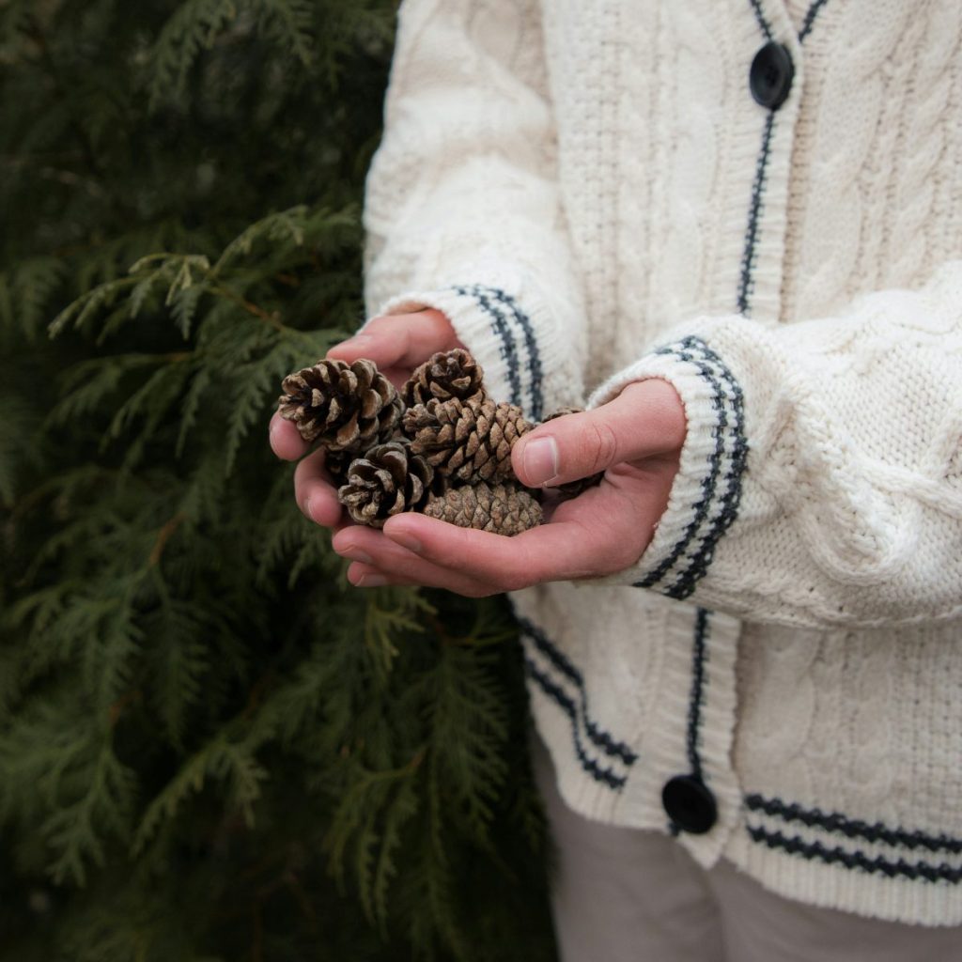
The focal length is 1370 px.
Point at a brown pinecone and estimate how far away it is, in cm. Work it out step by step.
Position in the image: (466, 437)
Edges: (402, 427), (514, 442)
Span in pixels = sqrt((514 - 402)**2 + (442 - 427)**2) = 113 px
True span ~ 4.9 cm
Distance from the camera = focal length * true span / span in pixels = 1370 * 4.9 / 113 = 59.4 cm
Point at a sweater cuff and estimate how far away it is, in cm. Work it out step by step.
Position in the image: (696, 466)
Edges: (685, 597), (696, 338)
Span in pixels = sqrt((696 - 685)**2 + (597 - 338)**2) = 259 px
True span ~ 11.5 cm
Distance from the camera = focal length * true span / span in pixels = 1370 * 11.5 / 259 = 60.8 cm
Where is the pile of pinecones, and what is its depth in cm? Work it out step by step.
Position in the image: (417, 442)
Edges: (285, 393), (576, 493)
Span in pixels = sqrt((576 - 285)**2 + (493 - 393)**2) = 308 px
True span ~ 13.4 cm
Distance from the camera = focal length * true span / span in pixels = 1370 * 13.4 / 308 = 59.6 cm
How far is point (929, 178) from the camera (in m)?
0.669
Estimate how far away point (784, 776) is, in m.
0.723
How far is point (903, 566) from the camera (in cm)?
59.9
